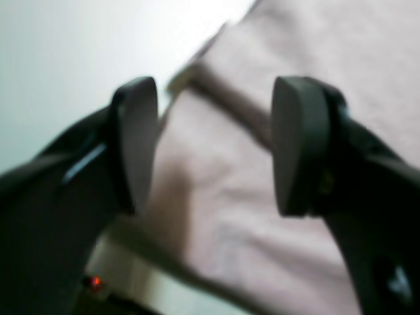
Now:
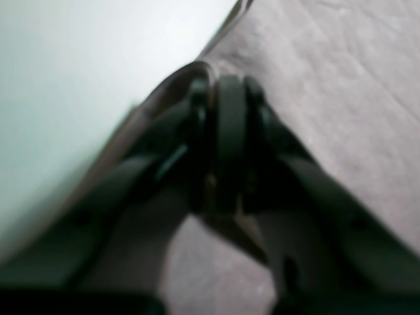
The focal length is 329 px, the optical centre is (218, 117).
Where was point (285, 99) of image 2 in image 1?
[310, 46]
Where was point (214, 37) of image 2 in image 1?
out of view
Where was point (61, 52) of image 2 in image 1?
[150, 10]
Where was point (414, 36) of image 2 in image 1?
[416, 0]
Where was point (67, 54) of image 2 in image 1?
[154, 11]
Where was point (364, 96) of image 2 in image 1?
[377, 47]
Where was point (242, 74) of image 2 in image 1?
[278, 26]
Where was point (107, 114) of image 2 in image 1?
[183, 54]
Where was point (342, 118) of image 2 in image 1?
[360, 63]
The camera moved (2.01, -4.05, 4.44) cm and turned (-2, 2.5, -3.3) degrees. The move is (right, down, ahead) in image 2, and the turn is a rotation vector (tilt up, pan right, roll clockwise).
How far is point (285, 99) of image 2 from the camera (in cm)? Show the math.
Match in image 1: (310, 46)
Lens distortion: small
Corrected for the turn = (310, 46) rotated by (2, -2.5, 3.3) degrees = (300, 40)
Disparity in y = 40 - 99 = -59 px
Pixels from centre = 40 - 117 = -77 px
Depth = (focal length * move down - pixels from centre * move ahead) / disparity = (329 * (-4.05) - (-77) * 4.44) / (-59) = (-1332.45 - (-341.88)) / (-59) = -990.57 / (-59) = 16.8 cm
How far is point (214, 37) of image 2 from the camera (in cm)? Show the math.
Match in image 1: out of view, so can't triangulate
Depth by eye ~ 15.8 cm
